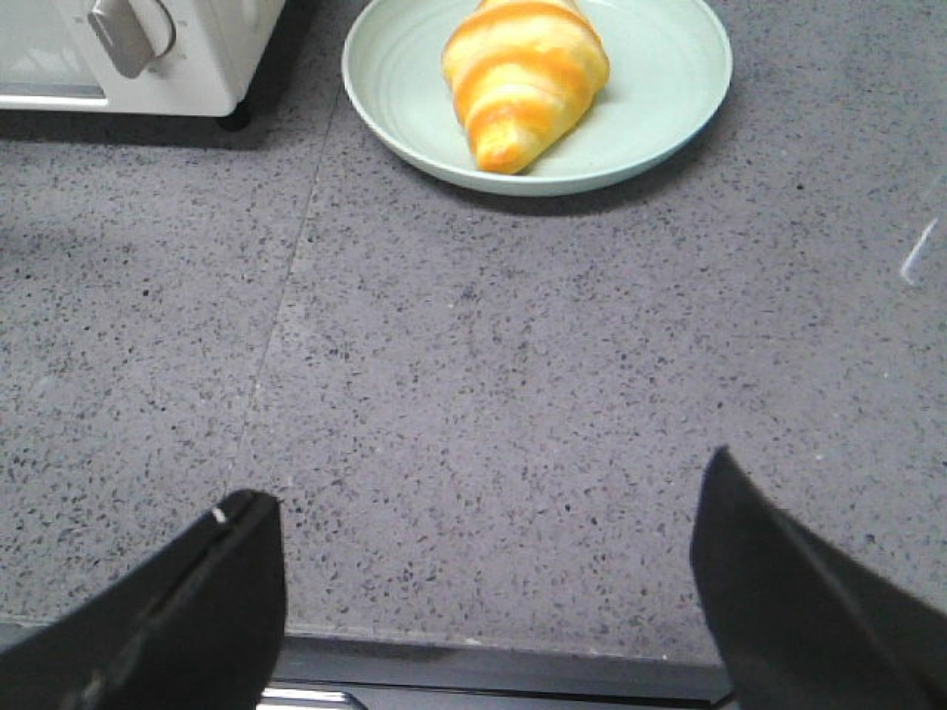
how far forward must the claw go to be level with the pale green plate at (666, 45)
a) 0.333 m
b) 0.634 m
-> a
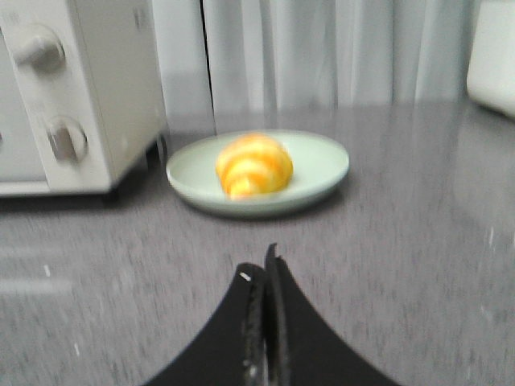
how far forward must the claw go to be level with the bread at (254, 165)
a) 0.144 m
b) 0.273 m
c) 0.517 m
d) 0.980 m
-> b
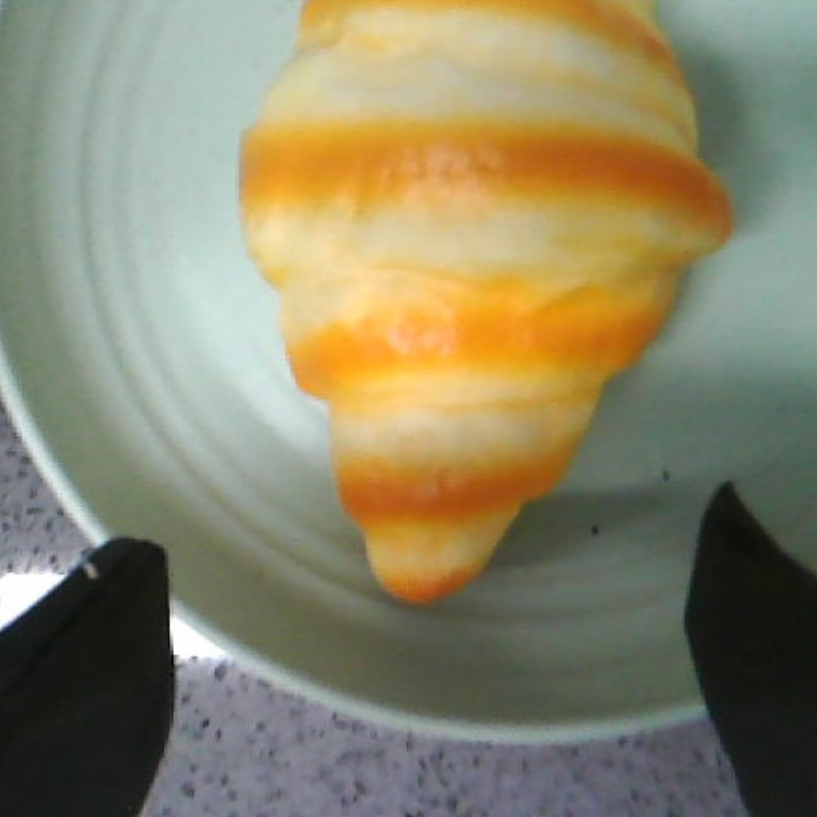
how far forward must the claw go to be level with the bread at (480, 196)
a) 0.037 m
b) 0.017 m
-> a
